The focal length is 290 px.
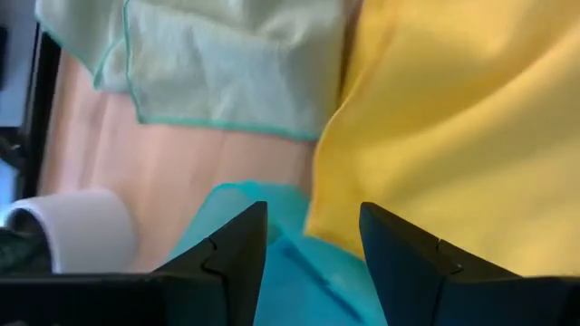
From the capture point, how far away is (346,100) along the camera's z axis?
0.183 m

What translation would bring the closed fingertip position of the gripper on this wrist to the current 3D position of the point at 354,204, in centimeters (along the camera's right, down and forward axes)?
(3.1, 0.7, 8.4)

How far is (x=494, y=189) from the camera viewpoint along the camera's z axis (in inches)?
6.57

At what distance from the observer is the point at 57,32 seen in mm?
292

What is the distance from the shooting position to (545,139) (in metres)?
0.155

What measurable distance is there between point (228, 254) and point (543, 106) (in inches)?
7.08

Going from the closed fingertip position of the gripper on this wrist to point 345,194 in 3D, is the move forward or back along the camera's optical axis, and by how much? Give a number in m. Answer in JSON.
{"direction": "forward", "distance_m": 0.085}

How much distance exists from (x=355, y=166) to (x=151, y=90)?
20.3 centimetres

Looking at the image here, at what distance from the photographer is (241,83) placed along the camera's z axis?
221 mm

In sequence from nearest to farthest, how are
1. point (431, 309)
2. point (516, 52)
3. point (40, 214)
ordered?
1. point (431, 309)
2. point (516, 52)
3. point (40, 214)

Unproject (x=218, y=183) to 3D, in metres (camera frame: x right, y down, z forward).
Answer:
(-0.062, 0.015, 0.250)

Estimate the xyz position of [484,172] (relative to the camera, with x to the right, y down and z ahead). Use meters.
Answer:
(0.111, 0.004, 0.168)

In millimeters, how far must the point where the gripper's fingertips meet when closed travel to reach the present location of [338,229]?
82

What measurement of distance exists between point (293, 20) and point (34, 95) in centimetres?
32.4

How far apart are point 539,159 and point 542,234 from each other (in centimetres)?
4.1

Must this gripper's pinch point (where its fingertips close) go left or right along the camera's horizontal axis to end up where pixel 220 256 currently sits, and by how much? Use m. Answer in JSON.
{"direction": "left", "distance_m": 0.026}

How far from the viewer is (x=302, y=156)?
0.216 meters

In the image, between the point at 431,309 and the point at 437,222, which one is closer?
the point at 431,309

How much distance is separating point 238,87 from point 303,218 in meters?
0.110

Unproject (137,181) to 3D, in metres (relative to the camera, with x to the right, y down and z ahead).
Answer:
(-0.155, 0.016, 0.293)

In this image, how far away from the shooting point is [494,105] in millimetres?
163

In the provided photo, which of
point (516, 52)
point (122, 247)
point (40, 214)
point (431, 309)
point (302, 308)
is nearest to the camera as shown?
point (431, 309)

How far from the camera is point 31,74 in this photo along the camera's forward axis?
32.4 cm

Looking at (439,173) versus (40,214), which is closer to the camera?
(439,173)

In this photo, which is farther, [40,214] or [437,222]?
[40,214]

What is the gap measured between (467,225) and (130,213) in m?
0.301

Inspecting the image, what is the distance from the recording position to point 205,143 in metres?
0.253
